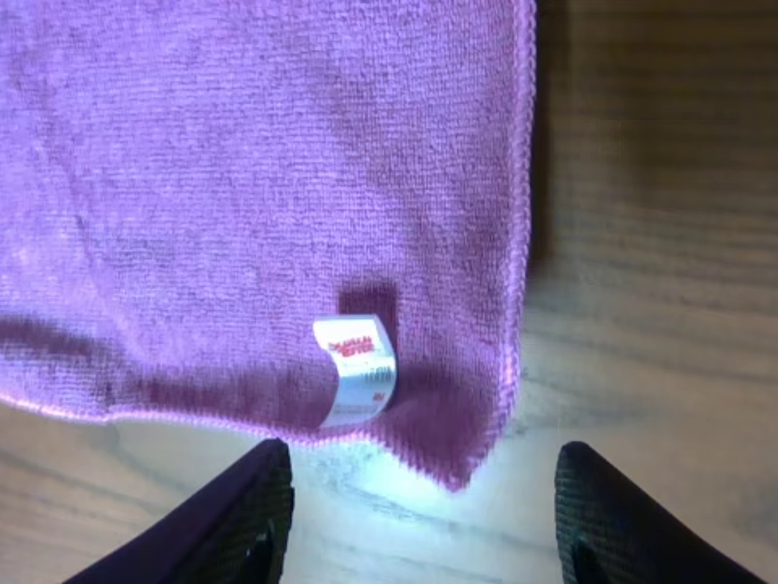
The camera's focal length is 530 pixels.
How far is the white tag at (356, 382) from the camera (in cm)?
15.1
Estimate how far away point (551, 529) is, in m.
0.17
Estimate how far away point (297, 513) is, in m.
0.20
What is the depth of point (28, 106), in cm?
15.5
